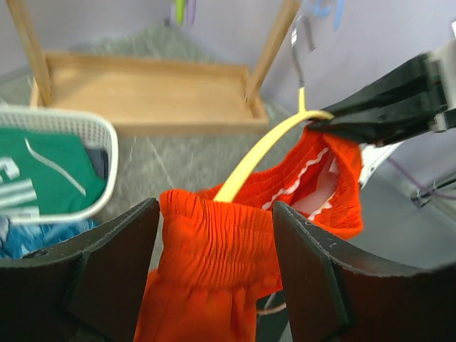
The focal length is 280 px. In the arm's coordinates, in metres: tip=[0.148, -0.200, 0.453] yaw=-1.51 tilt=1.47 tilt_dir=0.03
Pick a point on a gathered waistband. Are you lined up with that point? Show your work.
Gathered waistband: at (214, 249)
Going straight down, the gripper lands at: (215, 205)
Error right in the picture ≈ -0.001 m
Error up in the picture ≈ -0.025 m
Picture right, in the arm's axes = (cos(yaw), sin(yaw)) = (cos(-1.51), sin(-1.51)) = (0.061, -0.998)
Picture up, in the arm's axes = (-sin(yaw), cos(yaw)) = (0.998, 0.061)
Move = error right × picture right + error up × picture up = -0.001 × (0.061, -0.998) + (-0.025) × (0.998, 0.061) = (-0.025, -0.001) m
New position = tip + move = (0.148, -0.200) + (-0.025, -0.001) = (0.123, -0.201) m
Length of the move = √((-0.025)² + (-0.001)²) = 0.025 m
Lined up (within 0.02 m)? 0.025 ≥ 0.02, so no
